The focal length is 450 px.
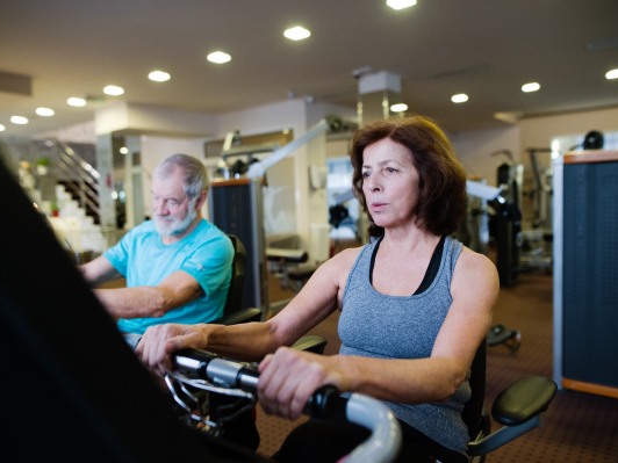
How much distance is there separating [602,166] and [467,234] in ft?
11.8

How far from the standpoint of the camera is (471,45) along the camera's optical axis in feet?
15.4

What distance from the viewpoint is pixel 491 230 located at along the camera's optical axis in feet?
19.5

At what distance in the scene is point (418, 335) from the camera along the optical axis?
1099 mm

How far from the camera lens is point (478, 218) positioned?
249 inches

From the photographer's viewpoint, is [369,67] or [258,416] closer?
[258,416]

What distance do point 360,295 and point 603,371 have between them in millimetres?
2024

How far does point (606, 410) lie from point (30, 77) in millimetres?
6404

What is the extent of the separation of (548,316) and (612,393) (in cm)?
190

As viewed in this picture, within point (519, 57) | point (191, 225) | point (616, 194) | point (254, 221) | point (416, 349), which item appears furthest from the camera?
point (519, 57)

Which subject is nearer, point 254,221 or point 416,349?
point 416,349

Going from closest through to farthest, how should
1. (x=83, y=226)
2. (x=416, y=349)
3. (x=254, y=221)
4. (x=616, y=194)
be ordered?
(x=416, y=349)
(x=616, y=194)
(x=254, y=221)
(x=83, y=226)

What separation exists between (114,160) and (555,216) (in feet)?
22.3

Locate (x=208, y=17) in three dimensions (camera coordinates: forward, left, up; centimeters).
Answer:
(375, 83, 176)

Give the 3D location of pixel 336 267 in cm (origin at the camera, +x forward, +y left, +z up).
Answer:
(136, -8, -11)

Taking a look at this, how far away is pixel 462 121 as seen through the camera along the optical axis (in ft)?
31.5

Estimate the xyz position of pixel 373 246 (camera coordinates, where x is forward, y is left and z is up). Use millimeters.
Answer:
(1350, -192, -45)

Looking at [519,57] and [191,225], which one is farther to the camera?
[519,57]

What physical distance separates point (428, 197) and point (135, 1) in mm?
3134

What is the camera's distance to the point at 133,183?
342 inches

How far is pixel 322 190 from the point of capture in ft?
24.4

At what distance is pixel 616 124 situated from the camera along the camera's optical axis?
8.91m

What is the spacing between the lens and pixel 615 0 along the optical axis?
12.0 ft
